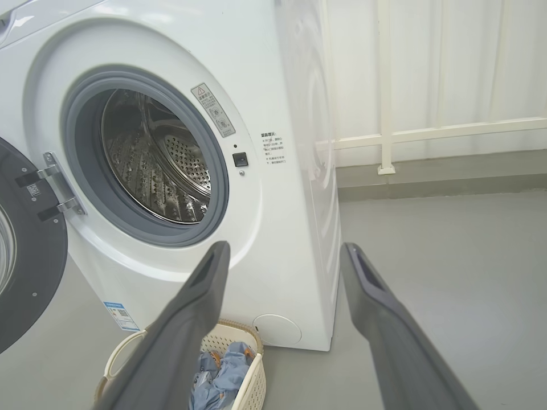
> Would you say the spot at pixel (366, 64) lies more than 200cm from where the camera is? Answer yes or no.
no
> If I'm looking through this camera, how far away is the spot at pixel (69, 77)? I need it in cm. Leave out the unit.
42.6
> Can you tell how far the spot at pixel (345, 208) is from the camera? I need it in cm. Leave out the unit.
111.7
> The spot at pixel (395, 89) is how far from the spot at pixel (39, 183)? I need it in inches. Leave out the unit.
43.3
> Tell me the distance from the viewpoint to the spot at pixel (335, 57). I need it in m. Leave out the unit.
1.012
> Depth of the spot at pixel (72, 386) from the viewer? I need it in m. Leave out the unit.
0.637
